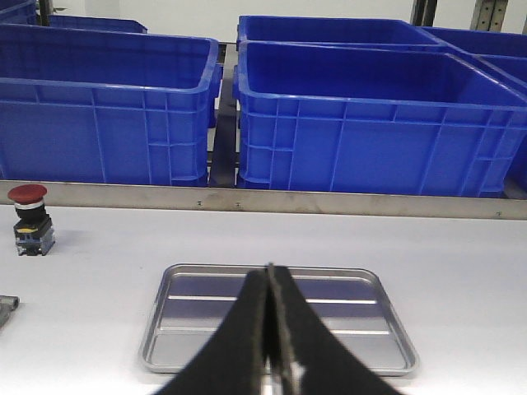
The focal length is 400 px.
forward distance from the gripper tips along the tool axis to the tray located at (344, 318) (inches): 9.2
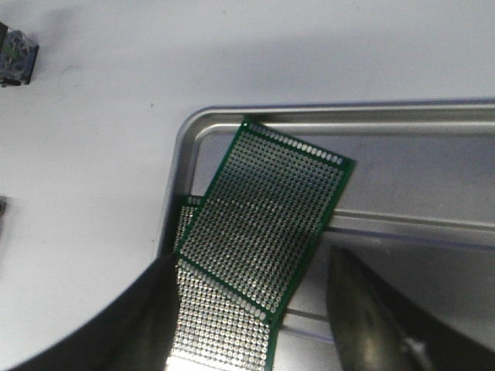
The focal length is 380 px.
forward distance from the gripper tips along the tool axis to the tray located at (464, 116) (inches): 2.4
